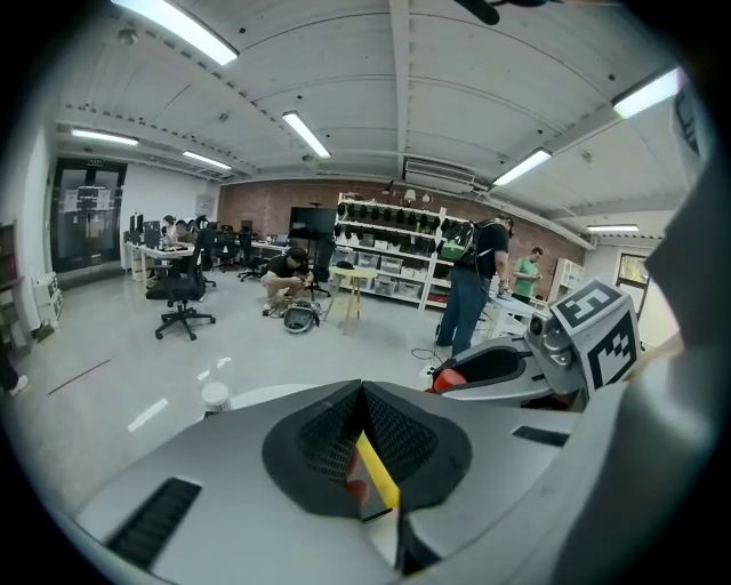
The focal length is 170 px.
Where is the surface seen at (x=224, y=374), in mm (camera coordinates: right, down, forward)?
(-1095, 647, 1042)

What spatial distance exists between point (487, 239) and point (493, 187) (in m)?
2.487

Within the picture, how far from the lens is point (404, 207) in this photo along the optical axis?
3119mm

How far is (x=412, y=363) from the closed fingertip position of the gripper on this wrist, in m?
1.765

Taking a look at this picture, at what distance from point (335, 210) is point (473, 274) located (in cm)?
304.4

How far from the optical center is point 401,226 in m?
3.197

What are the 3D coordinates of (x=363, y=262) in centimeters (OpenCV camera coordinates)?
(-3.3, -58.2, 342.3)

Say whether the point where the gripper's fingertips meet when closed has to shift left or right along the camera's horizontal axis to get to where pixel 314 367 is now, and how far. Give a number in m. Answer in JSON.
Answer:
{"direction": "left", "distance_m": 0.449}

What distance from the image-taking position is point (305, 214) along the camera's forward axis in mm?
3614

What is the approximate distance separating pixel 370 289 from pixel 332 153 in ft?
9.742

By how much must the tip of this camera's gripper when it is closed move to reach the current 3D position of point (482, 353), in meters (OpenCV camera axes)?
(0.126, 0.018, 0.059)

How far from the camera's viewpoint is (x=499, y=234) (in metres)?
1.219

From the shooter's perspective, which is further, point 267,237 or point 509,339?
point 267,237

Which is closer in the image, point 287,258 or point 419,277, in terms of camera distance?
point 287,258

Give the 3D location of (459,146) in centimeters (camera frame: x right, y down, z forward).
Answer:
(148.6, -228.1, 204.0)

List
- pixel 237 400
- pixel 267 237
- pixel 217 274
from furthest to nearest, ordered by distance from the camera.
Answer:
pixel 267 237 → pixel 217 274 → pixel 237 400

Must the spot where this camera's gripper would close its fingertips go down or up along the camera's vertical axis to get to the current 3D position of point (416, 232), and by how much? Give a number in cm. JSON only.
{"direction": "up", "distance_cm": 117.3}

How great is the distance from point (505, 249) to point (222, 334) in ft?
9.291

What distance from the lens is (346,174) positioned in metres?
3.495

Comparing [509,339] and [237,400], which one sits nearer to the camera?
[509,339]

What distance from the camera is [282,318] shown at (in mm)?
2107

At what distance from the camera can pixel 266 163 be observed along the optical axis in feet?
11.676

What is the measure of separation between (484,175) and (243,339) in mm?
4591

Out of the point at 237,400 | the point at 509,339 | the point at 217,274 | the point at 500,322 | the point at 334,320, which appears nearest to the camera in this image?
the point at 509,339

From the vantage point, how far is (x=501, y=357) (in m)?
0.158

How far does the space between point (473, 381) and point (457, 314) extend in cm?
190.4

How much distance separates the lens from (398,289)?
349.9 centimetres
